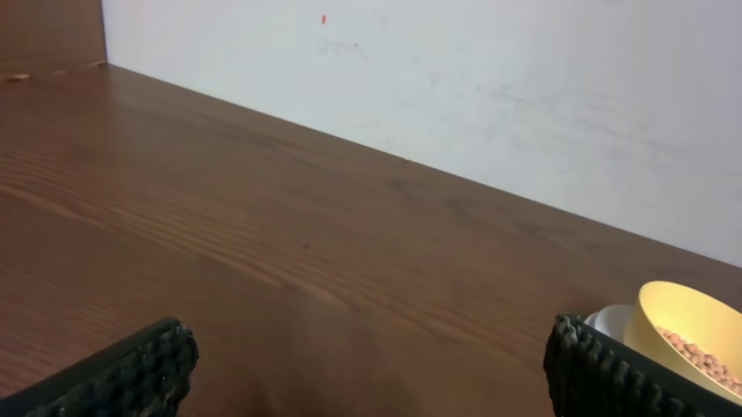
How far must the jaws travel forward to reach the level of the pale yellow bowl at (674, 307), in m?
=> 0.186 m
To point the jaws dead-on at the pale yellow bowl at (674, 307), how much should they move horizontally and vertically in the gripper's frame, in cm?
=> right 26.5 cm, then down 15.0 cm
